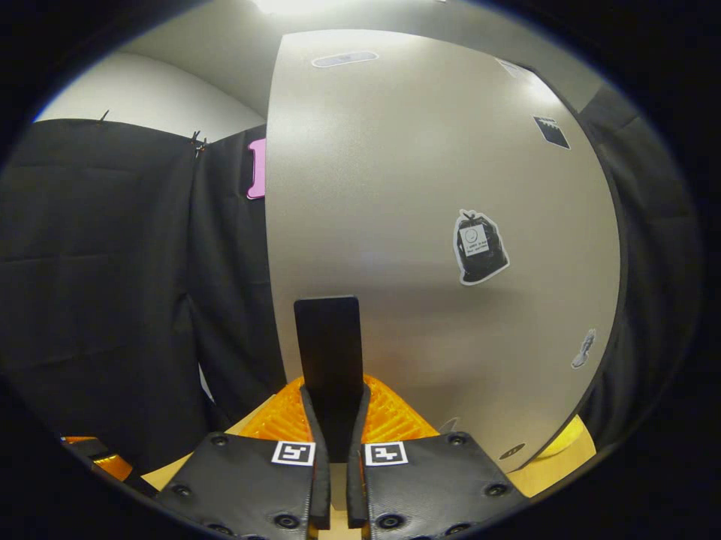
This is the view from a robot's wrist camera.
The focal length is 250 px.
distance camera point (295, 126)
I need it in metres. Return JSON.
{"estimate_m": 0.161}
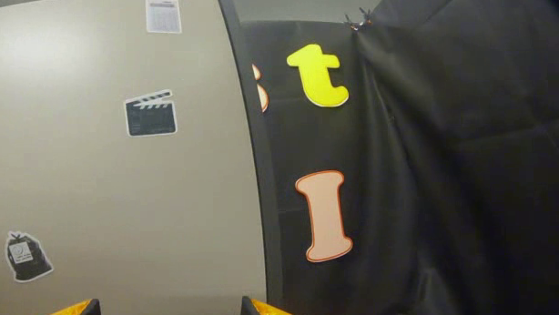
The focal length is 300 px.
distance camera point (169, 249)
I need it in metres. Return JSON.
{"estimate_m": 0.230}
